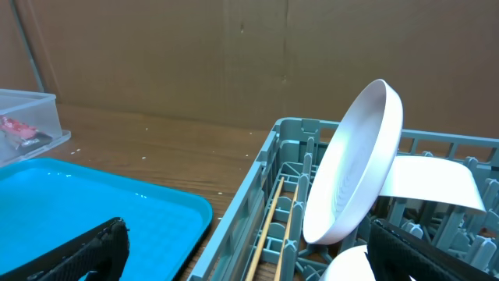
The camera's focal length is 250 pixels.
Tell me whether the grey dish rack located at (293, 148) is left or right of the end effector.
Right

Depth reading at the grey dish rack located at (293, 148)? Report lengths in inches.
17.8 inches

